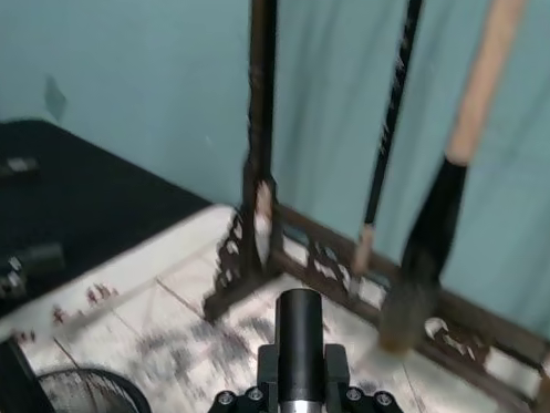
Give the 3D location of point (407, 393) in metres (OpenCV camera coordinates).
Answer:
(0.100, 0.141, 0.321)

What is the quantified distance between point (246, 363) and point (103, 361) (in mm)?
111

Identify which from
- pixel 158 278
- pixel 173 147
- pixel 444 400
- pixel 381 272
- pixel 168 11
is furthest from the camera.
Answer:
pixel 173 147

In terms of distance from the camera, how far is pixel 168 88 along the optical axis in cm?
51.6

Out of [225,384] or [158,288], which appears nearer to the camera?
[225,384]

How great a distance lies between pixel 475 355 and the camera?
266 millimetres

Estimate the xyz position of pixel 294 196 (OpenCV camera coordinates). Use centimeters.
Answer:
(2.1, -1.0, 46.0)

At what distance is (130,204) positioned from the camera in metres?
0.525

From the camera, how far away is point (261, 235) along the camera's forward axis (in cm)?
33.6

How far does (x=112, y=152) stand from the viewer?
64.3 cm

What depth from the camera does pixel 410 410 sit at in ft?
1.015

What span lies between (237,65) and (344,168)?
0.493 ft

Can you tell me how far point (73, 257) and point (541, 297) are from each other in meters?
0.428

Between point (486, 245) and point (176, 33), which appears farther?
point (176, 33)

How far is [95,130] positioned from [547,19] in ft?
1.900

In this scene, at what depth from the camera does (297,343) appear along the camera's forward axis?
161 millimetres

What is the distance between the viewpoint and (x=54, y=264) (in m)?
0.280

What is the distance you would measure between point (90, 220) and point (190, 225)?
0.116 meters

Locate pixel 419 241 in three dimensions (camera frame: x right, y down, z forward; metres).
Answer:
(0.078, 0.019, 0.232)

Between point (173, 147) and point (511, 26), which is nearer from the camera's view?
point (511, 26)

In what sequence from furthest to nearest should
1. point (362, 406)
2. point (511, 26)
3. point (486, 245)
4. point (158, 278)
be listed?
point (158, 278)
point (486, 245)
point (511, 26)
point (362, 406)

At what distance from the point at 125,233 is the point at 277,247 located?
0.656 feet

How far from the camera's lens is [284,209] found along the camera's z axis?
33.4 centimetres
